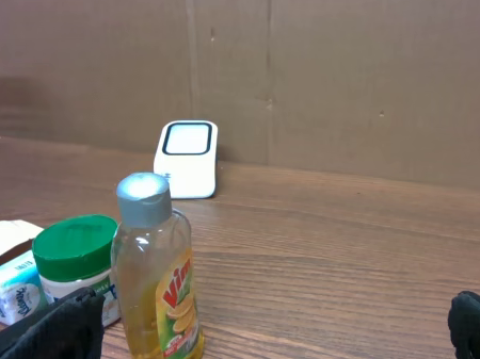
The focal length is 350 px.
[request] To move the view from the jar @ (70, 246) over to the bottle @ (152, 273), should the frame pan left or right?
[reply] right
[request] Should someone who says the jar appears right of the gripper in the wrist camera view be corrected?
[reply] yes
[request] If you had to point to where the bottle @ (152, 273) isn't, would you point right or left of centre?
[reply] right
